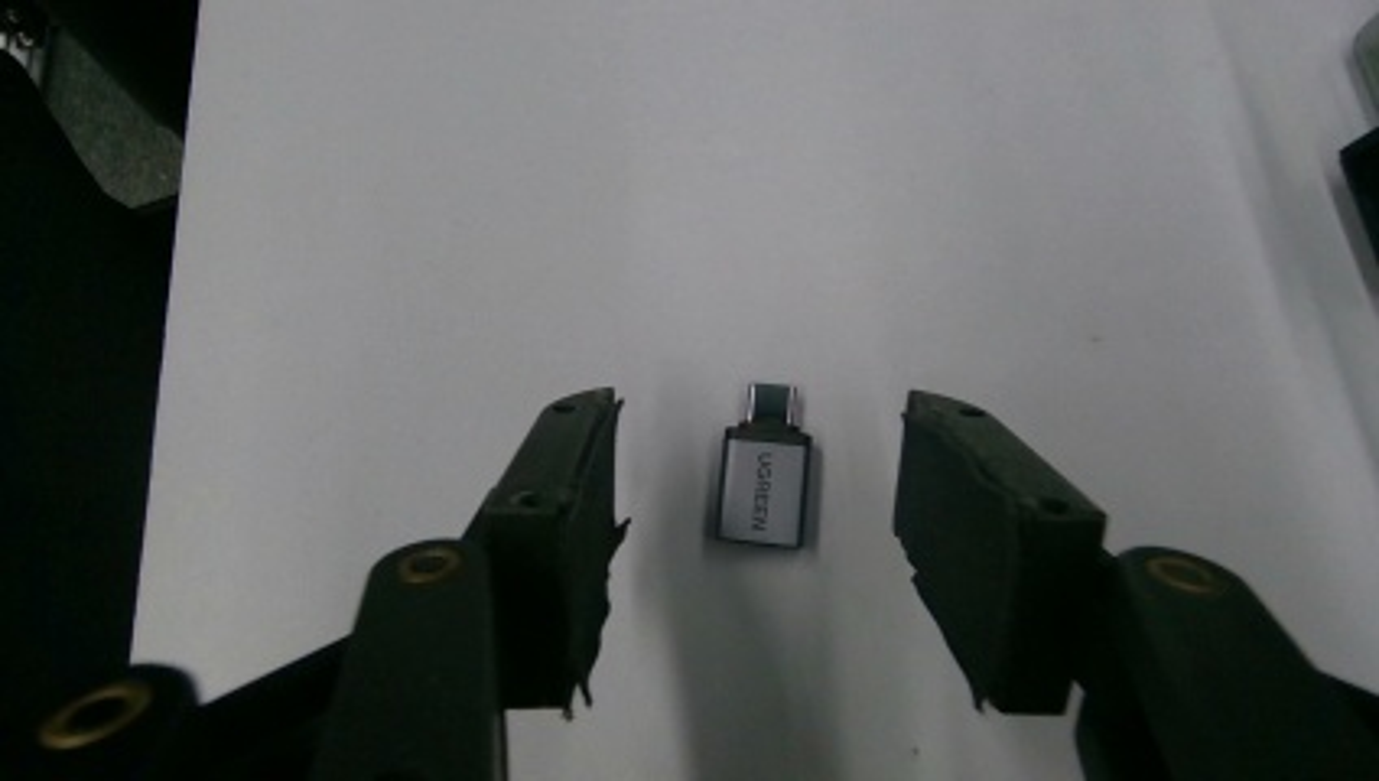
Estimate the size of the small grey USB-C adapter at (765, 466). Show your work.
Physical size ≈ 2.6 cm
Endpoints: (759, 541), (773, 385)
Size in the image = √((773 - 759)² + (541 - 385)²) = 157 px
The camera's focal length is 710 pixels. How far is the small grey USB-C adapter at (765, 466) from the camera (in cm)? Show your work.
Depth = focal length · physical size / size in the image = 710 · 2.6 / 157 = 11.8 cm
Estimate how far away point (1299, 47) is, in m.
0.128
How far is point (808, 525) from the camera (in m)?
0.117
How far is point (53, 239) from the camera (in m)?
0.178
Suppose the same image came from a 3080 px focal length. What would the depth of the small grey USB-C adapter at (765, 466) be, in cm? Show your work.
Depth = focal length · physical size / size in the image = 3080 · 2.6 / 157 = 51.0 cm
